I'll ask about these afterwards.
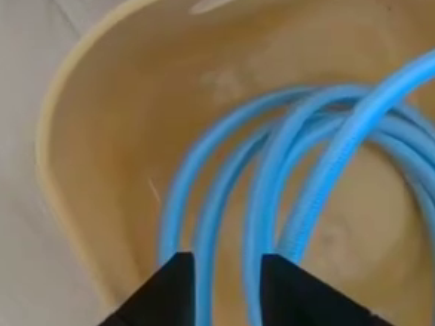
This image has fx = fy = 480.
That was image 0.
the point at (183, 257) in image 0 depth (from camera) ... 10 cm
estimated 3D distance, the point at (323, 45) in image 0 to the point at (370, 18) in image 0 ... 2 cm
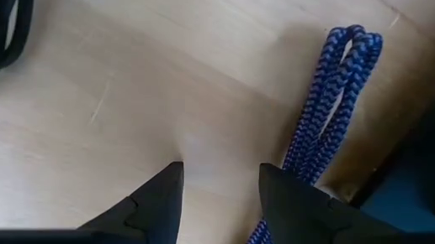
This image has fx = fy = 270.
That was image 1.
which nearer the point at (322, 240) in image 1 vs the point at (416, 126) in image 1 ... the point at (322, 240) in image 1
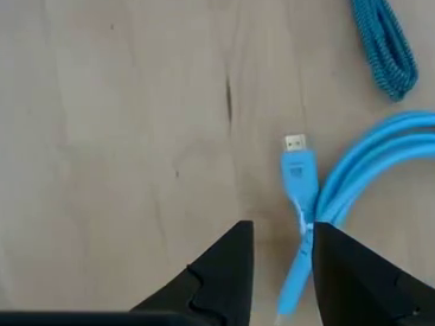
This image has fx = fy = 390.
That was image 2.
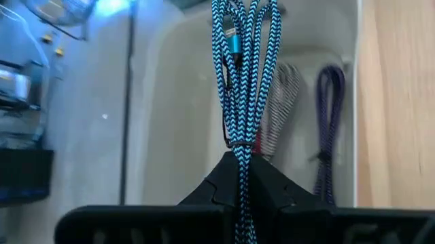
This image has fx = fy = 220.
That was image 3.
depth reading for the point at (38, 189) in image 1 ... 10 cm
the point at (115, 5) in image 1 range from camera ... 8 cm
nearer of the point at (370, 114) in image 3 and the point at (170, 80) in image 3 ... the point at (370, 114) in image 3
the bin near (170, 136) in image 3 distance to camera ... 19 cm
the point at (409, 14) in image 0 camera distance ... 18 cm
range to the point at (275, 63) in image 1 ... 10 cm
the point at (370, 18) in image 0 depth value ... 19 cm
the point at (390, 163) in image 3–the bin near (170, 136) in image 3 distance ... 17 cm
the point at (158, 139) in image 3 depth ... 18 cm
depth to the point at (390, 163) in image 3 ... 15 cm
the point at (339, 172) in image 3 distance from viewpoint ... 17 cm
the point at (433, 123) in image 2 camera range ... 21 cm
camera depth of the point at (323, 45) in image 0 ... 19 cm
